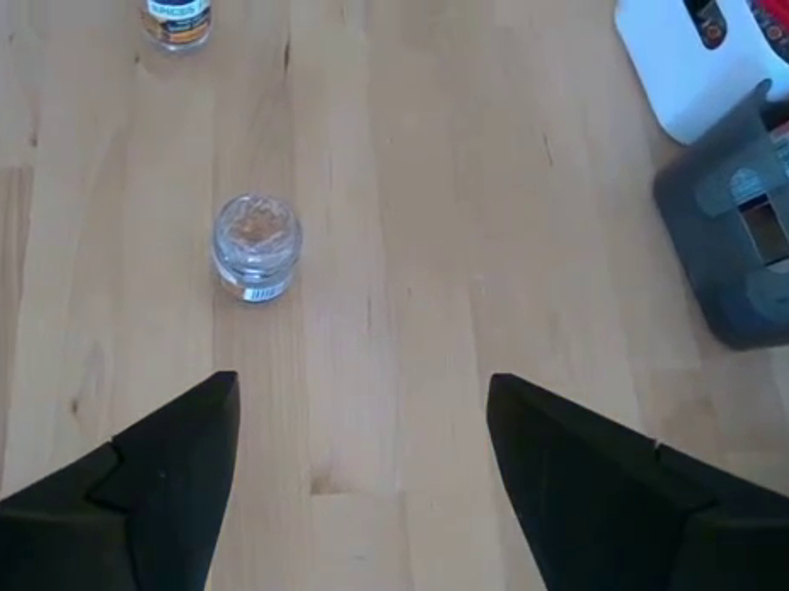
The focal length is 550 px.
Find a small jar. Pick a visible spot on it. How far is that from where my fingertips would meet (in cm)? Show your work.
Where the fingertips would meet: pixel (370, 398), depth ≈ 10.9 cm
Small jar: pixel (258, 229), depth ≈ 24.3 cm
Ahead = object depth − fingertip depth = 24.3 − 10.9 = 13.4 cm
Right of the fingertips ≈ -3.6 cm
Down from the fingertips ≈ -5.1 cm
Distance = √(ahead² + right² + down²) = √(13.4² + (-3.6)² + (-5.1)²) = 14.8 cm
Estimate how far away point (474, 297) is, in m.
0.312
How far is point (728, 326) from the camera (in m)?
0.317
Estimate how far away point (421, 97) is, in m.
0.344
